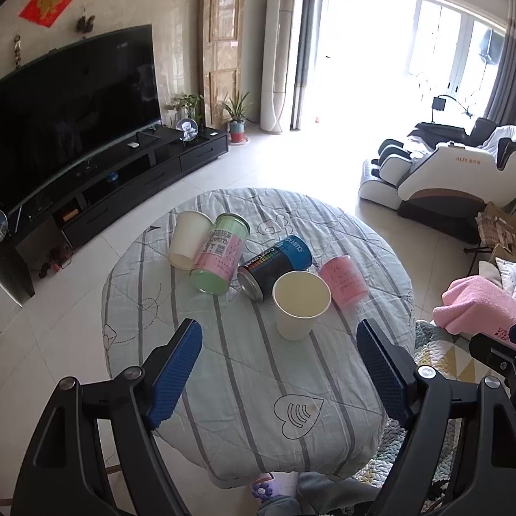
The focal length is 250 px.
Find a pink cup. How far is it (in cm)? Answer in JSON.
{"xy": [344, 281], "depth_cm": 36.9}
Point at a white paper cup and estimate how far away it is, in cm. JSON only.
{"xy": [300, 309], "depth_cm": 33.0}
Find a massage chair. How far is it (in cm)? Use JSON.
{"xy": [458, 179], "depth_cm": 129.6}
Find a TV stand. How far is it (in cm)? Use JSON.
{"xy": [121, 183], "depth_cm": 141.4}
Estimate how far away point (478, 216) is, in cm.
134.0
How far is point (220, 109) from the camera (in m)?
2.128
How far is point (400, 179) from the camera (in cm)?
157.4
